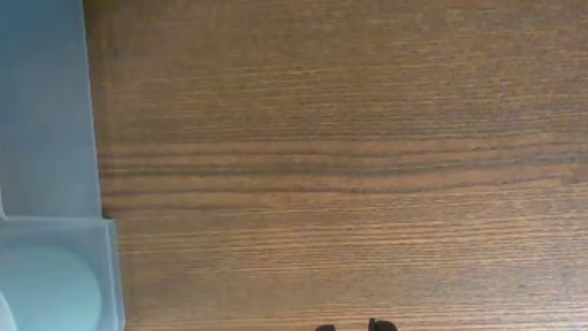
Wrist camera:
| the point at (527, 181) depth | 27 centimeters |
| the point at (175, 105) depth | 30 centimeters |
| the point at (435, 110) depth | 28 centimeters |
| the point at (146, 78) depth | 30 centimeters |
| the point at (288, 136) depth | 29 centimeters |
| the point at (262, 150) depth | 29 centimeters |
